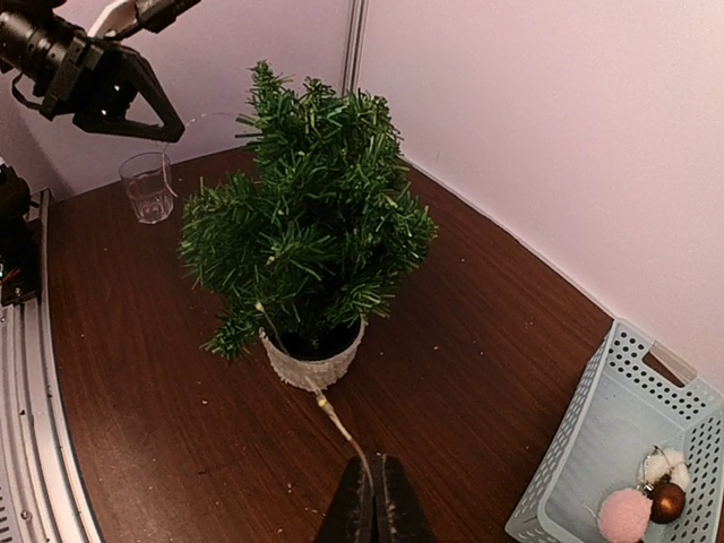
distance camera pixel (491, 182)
0.679m.
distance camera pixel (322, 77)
0.838m.
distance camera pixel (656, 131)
0.405m.
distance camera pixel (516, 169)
0.624m.
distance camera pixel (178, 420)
0.330m.
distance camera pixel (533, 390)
0.413m.
